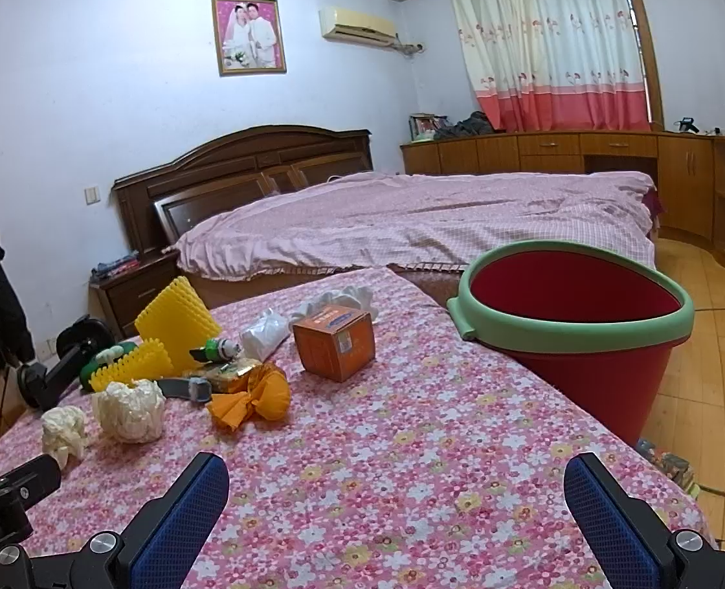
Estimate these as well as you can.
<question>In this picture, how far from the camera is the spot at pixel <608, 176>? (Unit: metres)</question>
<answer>About 1.694 metres.</answer>
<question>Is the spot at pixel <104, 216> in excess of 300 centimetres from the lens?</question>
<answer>no</answer>
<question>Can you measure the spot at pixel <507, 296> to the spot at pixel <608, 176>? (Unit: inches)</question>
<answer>About 68.7 inches apart.</answer>
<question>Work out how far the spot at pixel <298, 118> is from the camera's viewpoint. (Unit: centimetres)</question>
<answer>I'd say 273.2 centimetres.</answer>
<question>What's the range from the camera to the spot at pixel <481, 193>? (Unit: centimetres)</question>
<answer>About 160.4 centimetres.</answer>
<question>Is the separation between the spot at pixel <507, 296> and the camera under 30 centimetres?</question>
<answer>no</answer>
